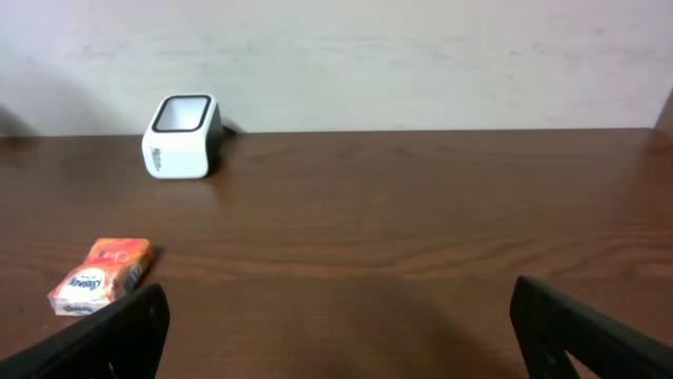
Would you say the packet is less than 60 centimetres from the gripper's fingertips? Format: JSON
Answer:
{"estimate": true}
